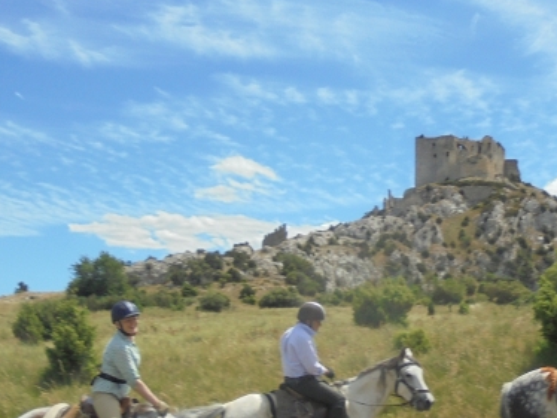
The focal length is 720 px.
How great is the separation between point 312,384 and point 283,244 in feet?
200

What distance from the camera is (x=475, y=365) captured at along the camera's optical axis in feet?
45.9

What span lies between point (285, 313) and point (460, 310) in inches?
352

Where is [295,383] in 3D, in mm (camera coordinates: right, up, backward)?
(171, -1762, -7183)

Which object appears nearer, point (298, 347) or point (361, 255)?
point (298, 347)

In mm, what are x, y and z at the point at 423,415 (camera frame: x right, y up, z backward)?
(2483, -3553, -11954)

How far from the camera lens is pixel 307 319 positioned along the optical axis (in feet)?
23.7

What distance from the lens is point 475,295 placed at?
4035cm

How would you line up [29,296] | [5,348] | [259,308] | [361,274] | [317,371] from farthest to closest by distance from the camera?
[361,274] > [29,296] > [259,308] > [5,348] > [317,371]

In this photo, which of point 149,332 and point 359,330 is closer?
point 359,330

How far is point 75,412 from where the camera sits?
249 inches

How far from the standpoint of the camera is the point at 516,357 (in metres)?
14.2

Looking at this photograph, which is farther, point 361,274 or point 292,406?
point 361,274

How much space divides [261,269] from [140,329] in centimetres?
3001

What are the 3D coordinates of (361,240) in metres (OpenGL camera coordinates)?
(8.80, -3.39, -76.46)

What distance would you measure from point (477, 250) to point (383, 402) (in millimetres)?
67239

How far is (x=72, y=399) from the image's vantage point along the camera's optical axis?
1353 centimetres

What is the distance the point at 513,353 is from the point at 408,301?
10.4 metres

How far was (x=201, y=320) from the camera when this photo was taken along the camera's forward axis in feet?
95.3

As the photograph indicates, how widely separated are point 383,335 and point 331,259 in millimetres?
46918

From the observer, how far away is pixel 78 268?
1649 inches

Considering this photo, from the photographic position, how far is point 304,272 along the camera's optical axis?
5400 centimetres

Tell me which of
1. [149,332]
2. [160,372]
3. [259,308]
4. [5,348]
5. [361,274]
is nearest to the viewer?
[160,372]
